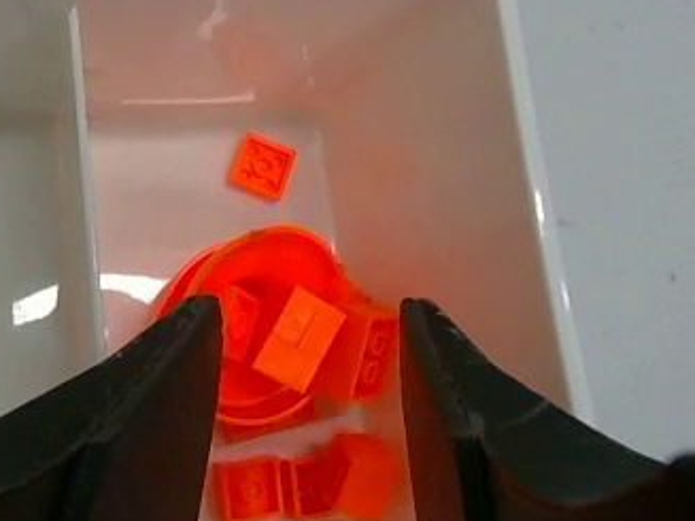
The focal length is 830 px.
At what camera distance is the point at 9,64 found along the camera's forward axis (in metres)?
0.19

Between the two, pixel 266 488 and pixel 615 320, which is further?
pixel 615 320

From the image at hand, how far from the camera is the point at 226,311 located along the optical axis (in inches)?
7.66

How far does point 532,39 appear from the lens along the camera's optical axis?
295 millimetres

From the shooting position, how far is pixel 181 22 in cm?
18.5

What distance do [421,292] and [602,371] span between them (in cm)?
10.0

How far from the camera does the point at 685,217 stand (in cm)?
30.4

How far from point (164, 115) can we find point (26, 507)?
0.600 ft

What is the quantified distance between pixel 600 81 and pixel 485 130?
0.464 feet

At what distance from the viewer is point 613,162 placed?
297 mm

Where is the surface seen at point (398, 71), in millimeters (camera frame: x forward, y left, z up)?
(208, -13, 48)

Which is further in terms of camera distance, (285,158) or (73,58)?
(285,158)

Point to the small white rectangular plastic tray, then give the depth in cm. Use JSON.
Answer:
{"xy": [523, 149], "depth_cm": 17.0}

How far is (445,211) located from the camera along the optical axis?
0.20 metres

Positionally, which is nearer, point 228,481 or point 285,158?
point 228,481

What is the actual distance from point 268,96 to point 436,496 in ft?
0.51

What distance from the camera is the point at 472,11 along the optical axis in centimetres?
18.1

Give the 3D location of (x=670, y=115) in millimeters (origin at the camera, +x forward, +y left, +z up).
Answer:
(311, -122, 55)
